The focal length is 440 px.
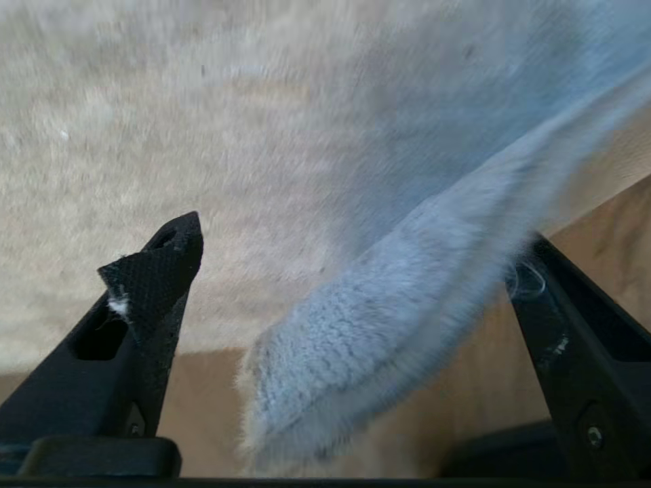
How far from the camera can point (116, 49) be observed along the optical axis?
26.8 cm

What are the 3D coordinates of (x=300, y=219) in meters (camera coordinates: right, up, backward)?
(-0.021, 0.020, -0.361)

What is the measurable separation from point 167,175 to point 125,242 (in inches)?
3.45

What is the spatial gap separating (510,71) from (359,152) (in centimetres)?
10.8

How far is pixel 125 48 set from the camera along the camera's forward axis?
0.268 meters

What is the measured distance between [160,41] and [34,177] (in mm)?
157

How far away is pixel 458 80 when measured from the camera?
0.932 ft

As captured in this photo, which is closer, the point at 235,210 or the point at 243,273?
the point at 235,210

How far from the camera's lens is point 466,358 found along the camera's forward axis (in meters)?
0.513

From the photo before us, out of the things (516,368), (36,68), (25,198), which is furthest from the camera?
(516,368)

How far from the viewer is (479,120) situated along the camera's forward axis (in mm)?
303

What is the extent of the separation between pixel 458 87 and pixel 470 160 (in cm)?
5.8

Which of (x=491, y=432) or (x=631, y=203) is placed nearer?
(x=631, y=203)

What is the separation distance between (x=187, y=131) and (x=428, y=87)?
0.542 feet

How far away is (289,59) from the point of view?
10.78 inches

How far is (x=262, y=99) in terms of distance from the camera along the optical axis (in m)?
0.291

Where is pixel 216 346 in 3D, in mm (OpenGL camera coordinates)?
(-120, -113, -483)

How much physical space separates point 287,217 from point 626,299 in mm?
347

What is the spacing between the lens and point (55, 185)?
0.336 metres

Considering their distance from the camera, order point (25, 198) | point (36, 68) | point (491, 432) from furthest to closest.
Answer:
point (491, 432)
point (25, 198)
point (36, 68)

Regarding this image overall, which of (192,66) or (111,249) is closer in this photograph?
(192,66)

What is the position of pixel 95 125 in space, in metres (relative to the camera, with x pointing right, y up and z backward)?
(-0.159, 0.082, -0.302)

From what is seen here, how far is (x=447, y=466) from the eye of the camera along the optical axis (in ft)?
2.306
